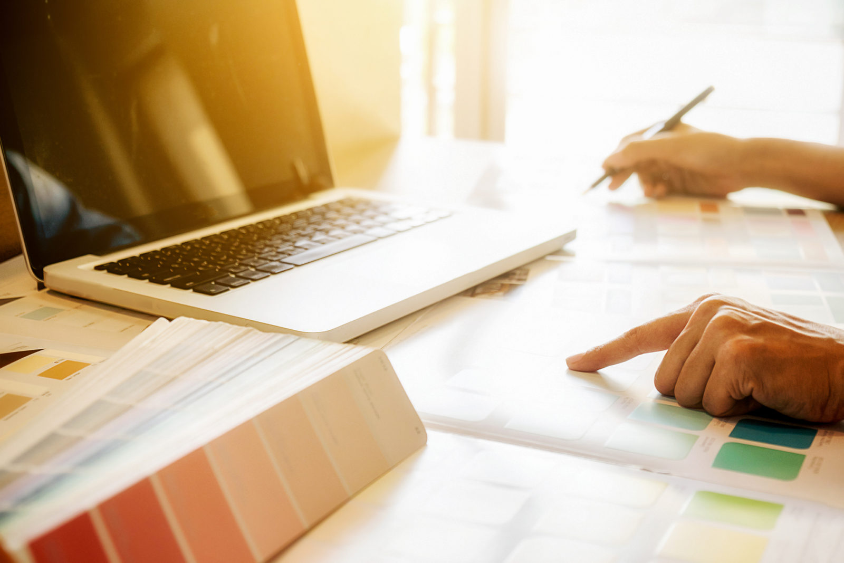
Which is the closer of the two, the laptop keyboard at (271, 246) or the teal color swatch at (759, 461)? the teal color swatch
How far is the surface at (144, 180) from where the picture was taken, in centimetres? about 80.5 cm
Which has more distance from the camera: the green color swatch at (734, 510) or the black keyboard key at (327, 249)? the black keyboard key
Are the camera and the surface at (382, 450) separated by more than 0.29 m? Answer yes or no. yes
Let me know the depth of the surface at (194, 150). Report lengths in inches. about 33.5 in
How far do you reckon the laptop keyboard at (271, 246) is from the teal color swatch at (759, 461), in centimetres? about 38.0 cm
